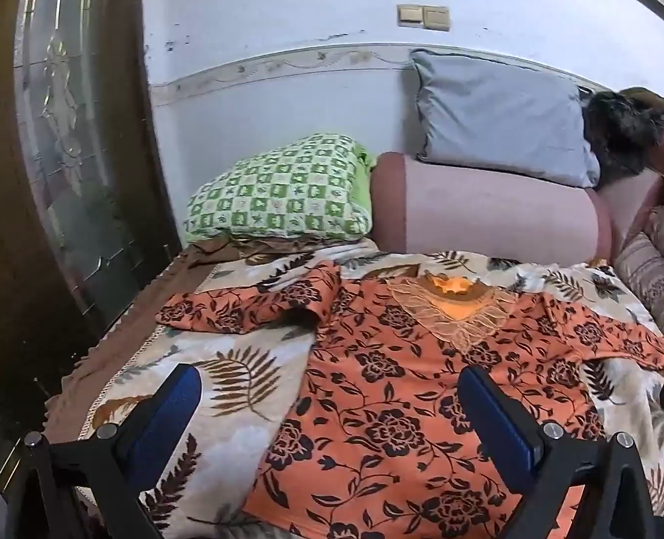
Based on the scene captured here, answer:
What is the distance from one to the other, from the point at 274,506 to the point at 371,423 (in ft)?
0.53

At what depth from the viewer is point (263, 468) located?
0.943 feet

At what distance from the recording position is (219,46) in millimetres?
852

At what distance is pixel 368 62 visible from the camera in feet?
2.71

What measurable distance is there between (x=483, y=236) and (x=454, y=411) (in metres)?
0.53

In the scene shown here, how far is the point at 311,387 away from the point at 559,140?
3.201 feet

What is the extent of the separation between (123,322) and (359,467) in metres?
0.55

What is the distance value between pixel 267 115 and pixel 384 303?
2.653ft

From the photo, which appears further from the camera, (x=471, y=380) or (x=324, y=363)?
(x=324, y=363)

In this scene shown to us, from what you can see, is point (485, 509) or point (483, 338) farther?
point (483, 338)

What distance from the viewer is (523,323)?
49.6 centimetres

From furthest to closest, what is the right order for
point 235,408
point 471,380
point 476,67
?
point 476,67 > point 235,408 > point 471,380

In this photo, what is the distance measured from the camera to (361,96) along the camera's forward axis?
2.921 ft

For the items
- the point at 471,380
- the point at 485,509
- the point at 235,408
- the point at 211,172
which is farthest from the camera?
the point at 211,172

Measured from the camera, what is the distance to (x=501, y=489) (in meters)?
0.24

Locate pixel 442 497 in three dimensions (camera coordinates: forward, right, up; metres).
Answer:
(0.251, 0.125, -0.253)

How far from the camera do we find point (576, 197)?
0.69 m

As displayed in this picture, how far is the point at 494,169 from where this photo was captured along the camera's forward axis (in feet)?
2.55

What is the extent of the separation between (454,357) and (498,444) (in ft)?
1.37

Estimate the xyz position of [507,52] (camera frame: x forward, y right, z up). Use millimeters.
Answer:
(694, 592, 737)

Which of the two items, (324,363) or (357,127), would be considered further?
(357,127)

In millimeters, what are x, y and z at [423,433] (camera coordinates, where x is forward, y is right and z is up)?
(331, 117, -207)

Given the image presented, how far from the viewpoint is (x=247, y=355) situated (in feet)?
1.57
